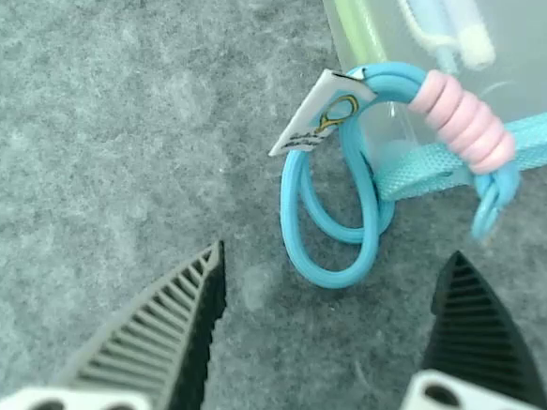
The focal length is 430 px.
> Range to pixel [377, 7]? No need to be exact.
17 cm.
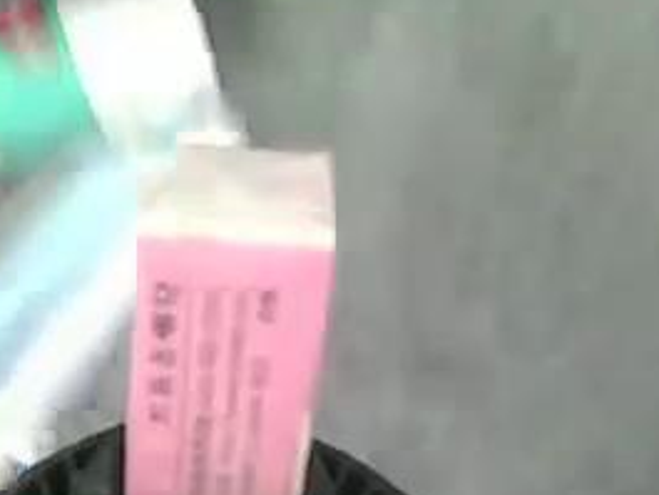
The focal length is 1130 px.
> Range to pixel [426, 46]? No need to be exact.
21 cm.
